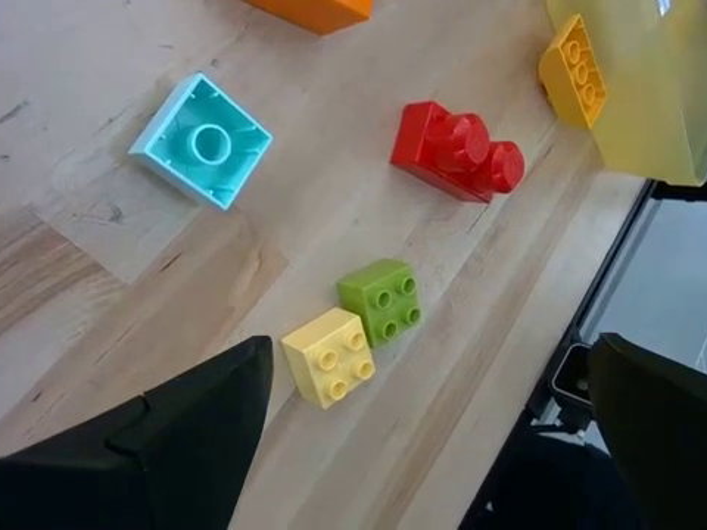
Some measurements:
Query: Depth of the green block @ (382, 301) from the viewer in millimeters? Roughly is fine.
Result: approximately 221 millimetres
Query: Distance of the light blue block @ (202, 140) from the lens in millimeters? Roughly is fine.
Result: approximately 161 millimetres
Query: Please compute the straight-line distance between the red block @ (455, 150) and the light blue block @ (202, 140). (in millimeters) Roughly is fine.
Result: approximately 111 millimetres
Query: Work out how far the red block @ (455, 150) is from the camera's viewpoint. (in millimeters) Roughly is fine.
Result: approximately 215 millimetres
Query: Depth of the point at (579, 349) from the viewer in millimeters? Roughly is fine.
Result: approximately 356 millimetres
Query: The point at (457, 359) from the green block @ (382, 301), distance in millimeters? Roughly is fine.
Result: approximately 98 millimetres
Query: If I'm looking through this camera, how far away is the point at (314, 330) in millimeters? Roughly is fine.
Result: approximately 212 millimetres
